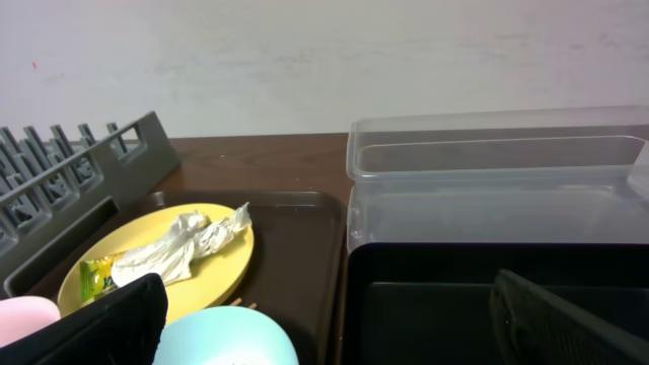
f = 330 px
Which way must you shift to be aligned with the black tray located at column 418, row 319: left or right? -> right
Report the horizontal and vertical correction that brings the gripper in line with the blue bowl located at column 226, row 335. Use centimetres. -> 7.1 centimeters left, then 13.5 centimeters down
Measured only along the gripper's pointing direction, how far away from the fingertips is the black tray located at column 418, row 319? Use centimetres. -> approx. 12.8 centimeters
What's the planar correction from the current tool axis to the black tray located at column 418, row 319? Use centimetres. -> 7.9 centimeters right, then 14.6 centimeters down
